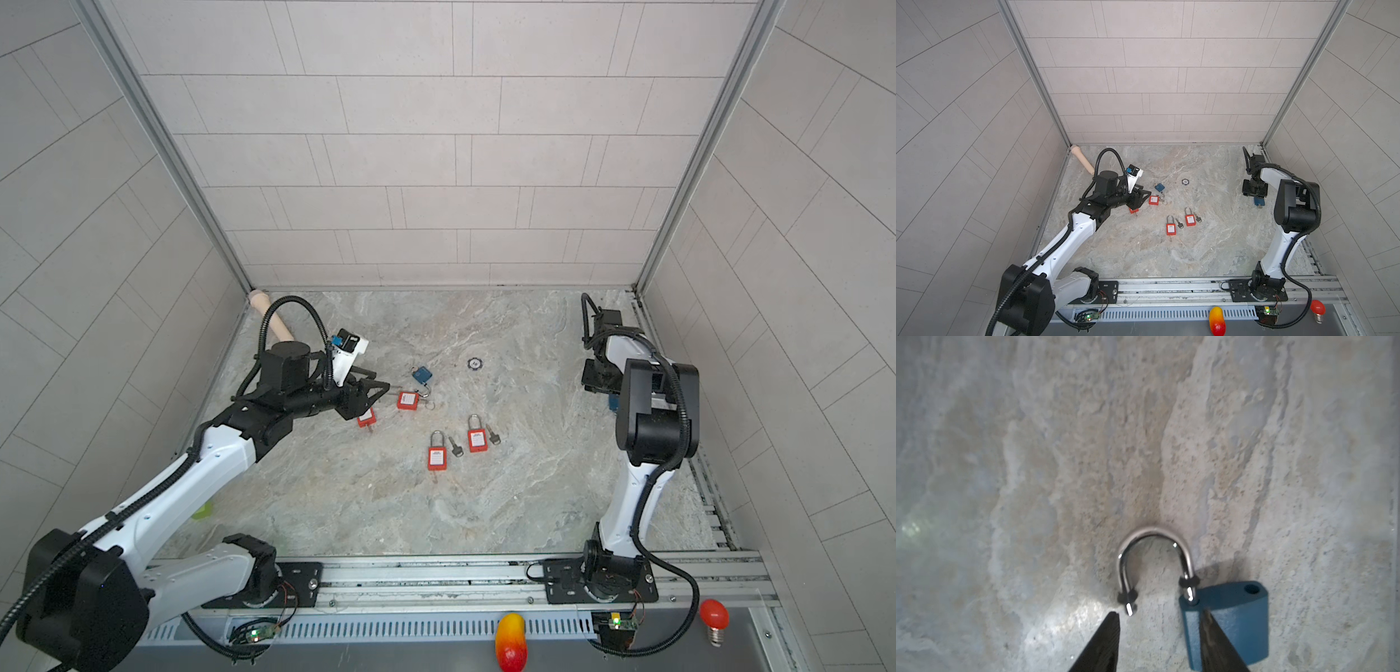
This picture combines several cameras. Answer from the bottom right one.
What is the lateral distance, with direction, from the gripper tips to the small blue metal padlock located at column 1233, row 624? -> Centering the tool tip on the small blue metal padlock located at column 1233, row 624 calls for a sideways translation of 4.0 centimetres right.
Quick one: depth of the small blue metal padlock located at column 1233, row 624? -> The range from the camera to the small blue metal padlock located at column 1233, row 624 is 9.7 centimetres.
